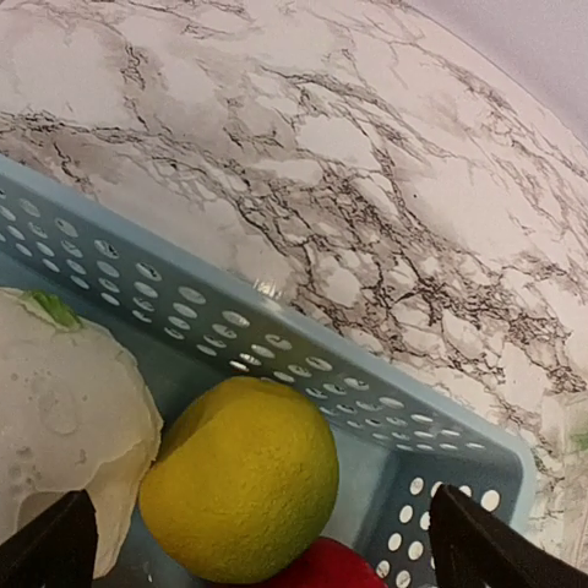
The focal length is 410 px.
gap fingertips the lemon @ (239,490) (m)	0.023
